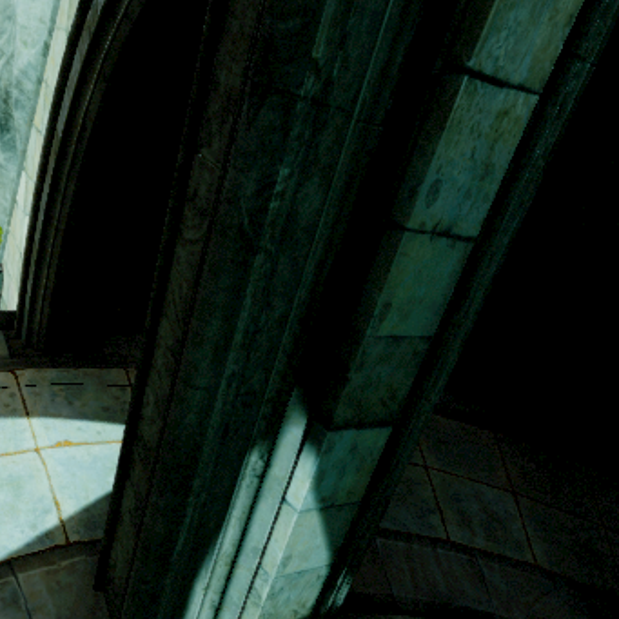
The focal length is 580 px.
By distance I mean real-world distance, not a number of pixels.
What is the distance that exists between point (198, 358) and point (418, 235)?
0.85 metres

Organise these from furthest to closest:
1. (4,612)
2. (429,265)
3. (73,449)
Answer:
(73,449) > (4,612) > (429,265)

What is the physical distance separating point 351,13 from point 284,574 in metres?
2.11

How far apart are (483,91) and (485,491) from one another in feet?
14.8

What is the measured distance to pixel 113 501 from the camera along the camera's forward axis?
3011 mm

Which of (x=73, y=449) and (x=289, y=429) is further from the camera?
(x=73, y=449)

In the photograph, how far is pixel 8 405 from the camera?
4.47 metres

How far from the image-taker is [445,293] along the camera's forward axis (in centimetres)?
206

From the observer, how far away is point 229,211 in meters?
1.82

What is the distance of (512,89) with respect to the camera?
5.81 feet

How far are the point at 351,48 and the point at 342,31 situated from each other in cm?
5

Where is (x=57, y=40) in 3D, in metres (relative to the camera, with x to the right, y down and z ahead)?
(-1.92, -2.02, 4.40)

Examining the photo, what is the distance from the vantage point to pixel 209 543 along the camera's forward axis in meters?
2.40

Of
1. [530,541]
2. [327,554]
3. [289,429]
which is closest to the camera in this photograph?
[289,429]

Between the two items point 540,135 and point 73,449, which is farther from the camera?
point 73,449

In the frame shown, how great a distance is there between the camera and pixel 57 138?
427cm

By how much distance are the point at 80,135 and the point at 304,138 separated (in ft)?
9.68

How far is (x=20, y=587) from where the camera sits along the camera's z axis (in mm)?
3144

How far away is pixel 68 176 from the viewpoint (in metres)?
4.33

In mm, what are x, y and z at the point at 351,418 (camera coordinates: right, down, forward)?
(152, 411, 2146)

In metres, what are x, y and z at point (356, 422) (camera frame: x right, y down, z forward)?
(0.17, 0.43, 2.17)

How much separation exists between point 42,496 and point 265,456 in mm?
2373
